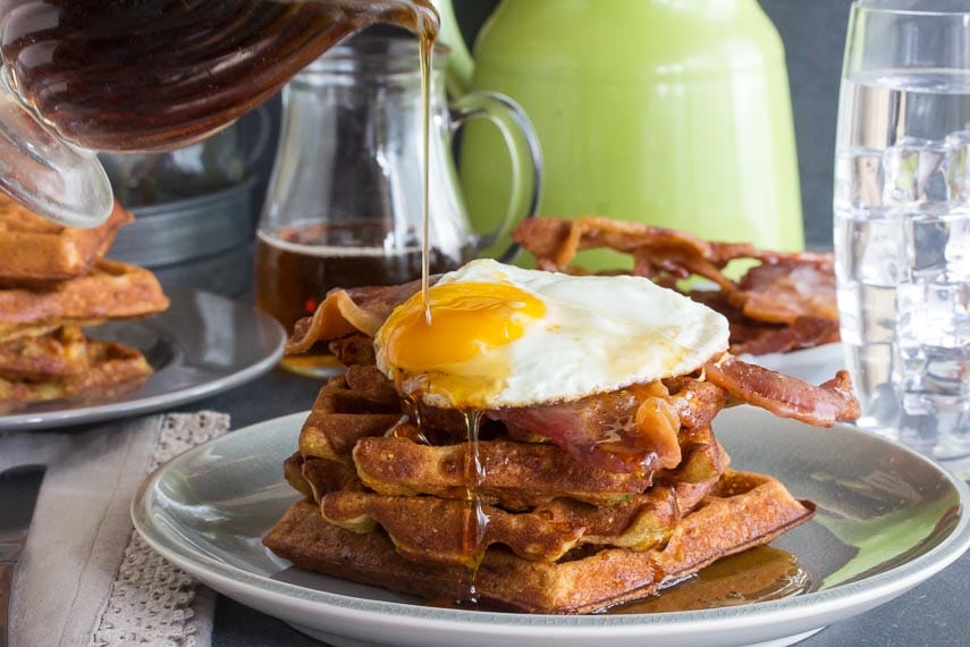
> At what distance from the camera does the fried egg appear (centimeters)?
57.3cm
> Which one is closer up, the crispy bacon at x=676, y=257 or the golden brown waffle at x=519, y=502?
the golden brown waffle
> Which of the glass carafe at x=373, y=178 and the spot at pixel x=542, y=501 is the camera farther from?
the glass carafe at x=373, y=178
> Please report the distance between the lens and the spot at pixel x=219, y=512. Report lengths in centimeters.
62.3cm
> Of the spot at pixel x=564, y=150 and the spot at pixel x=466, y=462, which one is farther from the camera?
the spot at pixel x=564, y=150
